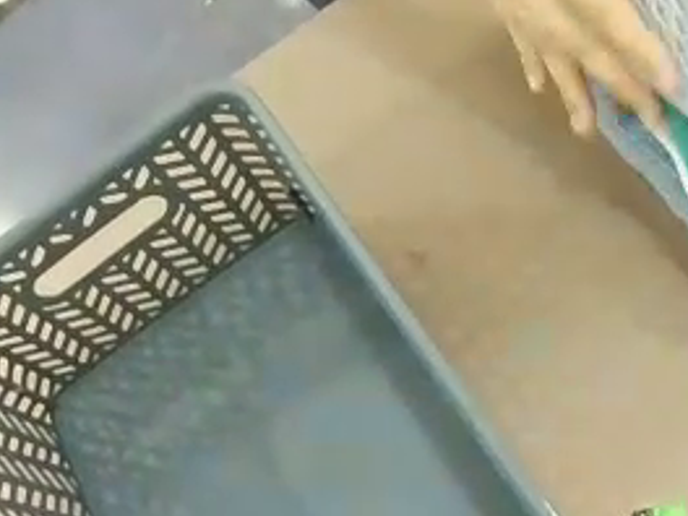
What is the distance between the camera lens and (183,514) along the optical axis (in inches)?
19.33

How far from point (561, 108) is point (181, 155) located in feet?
0.705

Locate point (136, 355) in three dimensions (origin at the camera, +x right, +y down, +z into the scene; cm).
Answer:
(-12.1, 5.7, 53.8)

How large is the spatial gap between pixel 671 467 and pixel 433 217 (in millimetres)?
188

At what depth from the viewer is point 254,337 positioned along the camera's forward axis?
52.0 cm

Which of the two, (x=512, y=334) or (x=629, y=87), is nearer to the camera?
(x=629, y=87)

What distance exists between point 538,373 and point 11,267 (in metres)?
0.270

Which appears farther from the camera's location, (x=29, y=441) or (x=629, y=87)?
(x=29, y=441)

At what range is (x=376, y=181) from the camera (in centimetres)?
53.9

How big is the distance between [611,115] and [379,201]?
5.55 inches

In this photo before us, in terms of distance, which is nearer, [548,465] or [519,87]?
[548,465]

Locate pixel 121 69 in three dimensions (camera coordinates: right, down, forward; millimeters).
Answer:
(-467, -395, 1914)

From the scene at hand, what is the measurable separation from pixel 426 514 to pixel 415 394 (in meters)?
0.062

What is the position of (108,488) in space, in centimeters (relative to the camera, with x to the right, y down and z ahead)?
(-13.3, 13.1, 51.2)

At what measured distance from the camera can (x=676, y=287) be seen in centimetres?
45.8

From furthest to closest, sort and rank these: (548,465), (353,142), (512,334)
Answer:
(353,142)
(512,334)
(548,465)

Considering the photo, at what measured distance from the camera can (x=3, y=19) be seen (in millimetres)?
2119

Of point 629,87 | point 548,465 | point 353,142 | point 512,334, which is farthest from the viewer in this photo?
point 353,142

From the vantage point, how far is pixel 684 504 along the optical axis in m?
0.416

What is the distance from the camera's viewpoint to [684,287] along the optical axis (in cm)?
45.6

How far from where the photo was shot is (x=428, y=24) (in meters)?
0.571

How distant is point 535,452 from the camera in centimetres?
44.9

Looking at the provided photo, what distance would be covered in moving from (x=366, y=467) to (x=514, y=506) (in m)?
0.079
